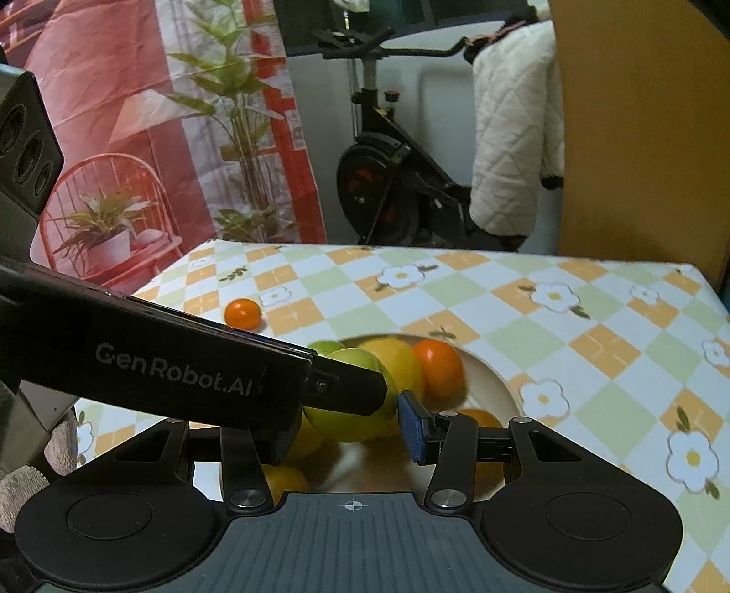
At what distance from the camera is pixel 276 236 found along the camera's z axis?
1.109 meters

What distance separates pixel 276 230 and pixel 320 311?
823 mm

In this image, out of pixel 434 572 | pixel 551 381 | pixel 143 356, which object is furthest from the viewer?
pixel 551 381

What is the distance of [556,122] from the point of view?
0.509 metres

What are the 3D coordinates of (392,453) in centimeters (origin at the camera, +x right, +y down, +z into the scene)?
(2.7, 8.7, 20.7)

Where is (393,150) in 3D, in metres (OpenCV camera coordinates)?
(0.146, -0.577, 1.058)

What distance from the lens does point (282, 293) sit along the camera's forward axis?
1.357ft

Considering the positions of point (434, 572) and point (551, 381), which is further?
point (551, 381)

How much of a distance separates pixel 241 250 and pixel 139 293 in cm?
20.0

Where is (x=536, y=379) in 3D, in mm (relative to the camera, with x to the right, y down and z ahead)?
(143, 46, 232)

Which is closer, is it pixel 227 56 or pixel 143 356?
pixel 143 356

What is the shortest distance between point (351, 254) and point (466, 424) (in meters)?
0.393

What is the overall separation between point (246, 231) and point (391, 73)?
0.918 metres

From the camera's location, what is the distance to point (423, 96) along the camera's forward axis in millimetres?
1142

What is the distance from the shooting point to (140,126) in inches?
27.43

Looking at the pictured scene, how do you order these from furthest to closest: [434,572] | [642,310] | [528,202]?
[528,202], [642,310], [434,572]

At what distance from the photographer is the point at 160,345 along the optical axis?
0.213 feet

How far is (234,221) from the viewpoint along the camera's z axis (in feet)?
3.296

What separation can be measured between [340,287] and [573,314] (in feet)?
0.850

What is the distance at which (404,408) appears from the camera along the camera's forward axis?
0.130 m

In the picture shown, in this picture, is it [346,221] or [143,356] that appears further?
[346,221]

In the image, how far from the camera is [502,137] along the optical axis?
573 mm

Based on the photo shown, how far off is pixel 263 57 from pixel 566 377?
1.136m
